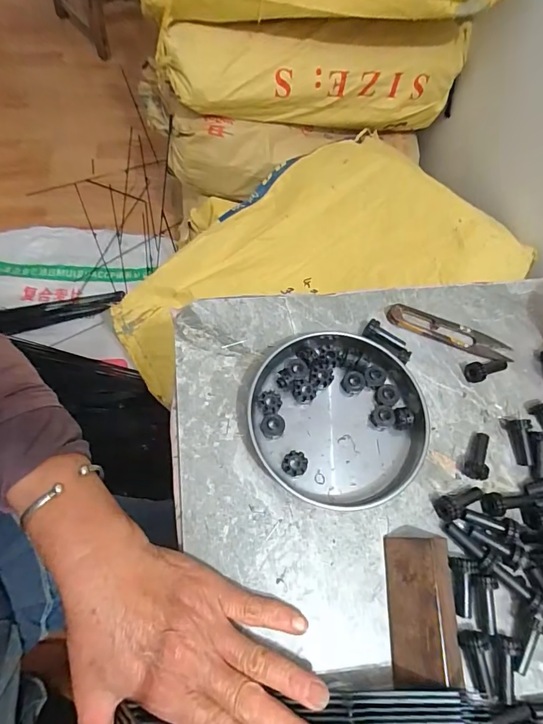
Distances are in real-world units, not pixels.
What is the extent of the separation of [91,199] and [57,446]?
1.517 m

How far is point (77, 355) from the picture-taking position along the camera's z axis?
4.006ft

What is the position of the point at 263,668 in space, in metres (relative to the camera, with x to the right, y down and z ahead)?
(-0.005, 0.190, 0.259)

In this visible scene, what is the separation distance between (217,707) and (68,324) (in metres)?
1.234

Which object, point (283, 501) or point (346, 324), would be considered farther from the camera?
point (346, 324)

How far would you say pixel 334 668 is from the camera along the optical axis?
279 millimetres

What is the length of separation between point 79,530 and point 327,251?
729 mm

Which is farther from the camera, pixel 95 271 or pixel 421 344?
pixel 95 271

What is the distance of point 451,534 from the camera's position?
1.038 ft

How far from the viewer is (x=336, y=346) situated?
0.368 m

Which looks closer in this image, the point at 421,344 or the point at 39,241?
the point at 421,344

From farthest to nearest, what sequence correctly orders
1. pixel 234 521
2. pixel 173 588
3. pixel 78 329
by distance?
pixel 78 329, pixel 234 521, pixel 173 588

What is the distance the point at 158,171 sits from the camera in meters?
1.617

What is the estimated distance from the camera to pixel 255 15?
78.5cm

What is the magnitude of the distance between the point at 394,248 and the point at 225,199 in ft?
1.513

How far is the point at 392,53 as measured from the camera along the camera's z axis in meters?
0.898

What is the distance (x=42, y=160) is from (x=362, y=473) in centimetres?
183.2

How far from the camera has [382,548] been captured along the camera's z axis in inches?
12.36

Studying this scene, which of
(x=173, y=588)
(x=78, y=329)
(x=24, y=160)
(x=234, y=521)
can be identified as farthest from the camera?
(x=24, y=160)

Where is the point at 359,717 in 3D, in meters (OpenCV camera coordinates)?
(0.054, 0.220, 0.258)

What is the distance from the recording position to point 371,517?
322 millimetres

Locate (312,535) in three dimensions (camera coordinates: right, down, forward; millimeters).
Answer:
(31, 130, 313)

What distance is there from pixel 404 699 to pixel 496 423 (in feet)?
0.725
